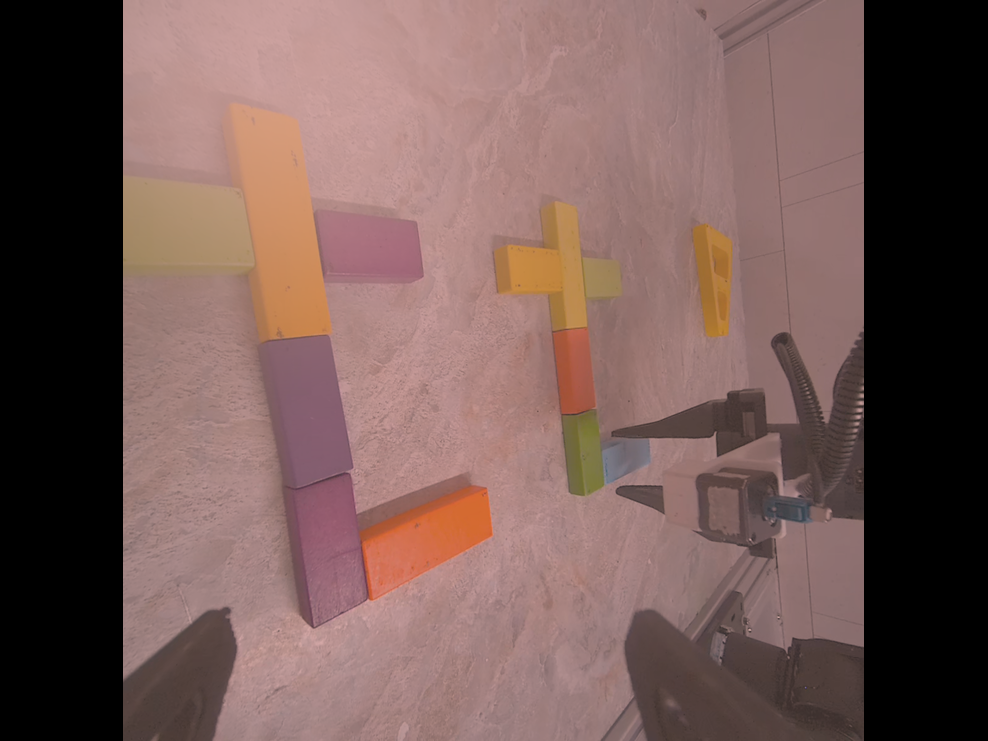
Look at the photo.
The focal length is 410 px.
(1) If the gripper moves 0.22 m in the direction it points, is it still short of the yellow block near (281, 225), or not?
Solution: no
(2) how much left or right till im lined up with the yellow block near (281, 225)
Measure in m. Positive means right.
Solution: -0.064
